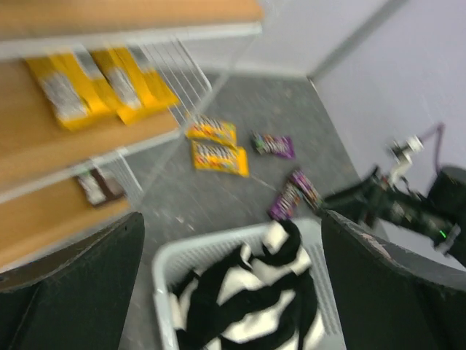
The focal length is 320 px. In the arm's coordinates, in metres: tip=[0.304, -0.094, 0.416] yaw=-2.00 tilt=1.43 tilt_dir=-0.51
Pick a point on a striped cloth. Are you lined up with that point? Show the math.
Striped cloth: pixel (244, 302)
Going straight down, the gripper lands at: (100, 311)
Offset right in the picture ≈ 0.185 m
Offset up in the picture ≈ 0.011 m
Picture right, in the arm's axes = (cos(yaw), sin(yaw)) = (cos(-2.00), sin(-2.00)) = (-0.416, -0.909)
Picture up, in the arm's axes = (-sin(yaw), cos(yaw)) = (0.909, -0.416)
Move = offset right · picture right + offset up · picture up = 0.185 · (-0.416, -0.909) + 0.011 · (0.909, -0.416) = (-0.067, -0.173) m
New position = tip + move = (0.304, -0.094) + (-0.067, -0.173) = (0.237, -0.267) m
Length of the move = √((-0.067)² + (-0.173)²) = 0.186 m
Lined up (within 0.02 m)? 0.186 ≥ 0.02, so no
